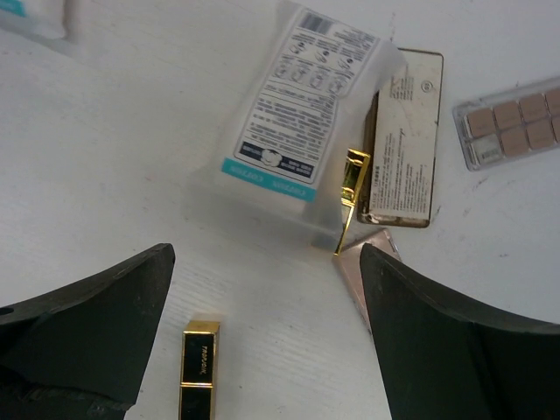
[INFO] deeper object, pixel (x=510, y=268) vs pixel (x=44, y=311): pixel (x=510, y=268)
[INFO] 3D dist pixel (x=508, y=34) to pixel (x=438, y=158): 112 millimetres
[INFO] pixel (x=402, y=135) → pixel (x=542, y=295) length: 171 millimetres
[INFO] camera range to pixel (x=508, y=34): 263 millimetres
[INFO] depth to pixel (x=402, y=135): 249 millimetres
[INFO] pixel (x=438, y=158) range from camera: 261 millimetres
